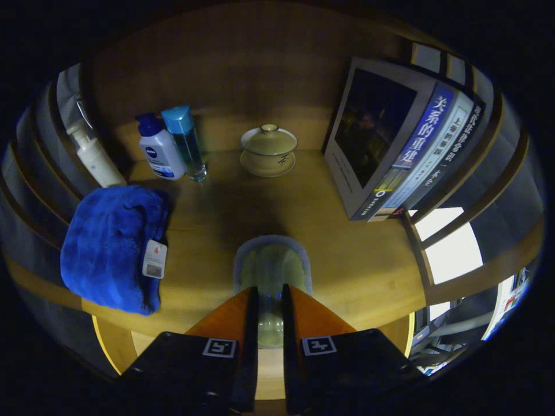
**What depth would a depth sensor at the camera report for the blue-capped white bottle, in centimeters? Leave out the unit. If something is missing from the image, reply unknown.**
21.9

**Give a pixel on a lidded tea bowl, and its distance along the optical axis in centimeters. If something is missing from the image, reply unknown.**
269,149, 25.5 centimetres

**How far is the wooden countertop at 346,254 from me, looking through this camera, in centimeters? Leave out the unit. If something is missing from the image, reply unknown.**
23.7

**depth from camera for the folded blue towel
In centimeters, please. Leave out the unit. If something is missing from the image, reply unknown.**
13.9

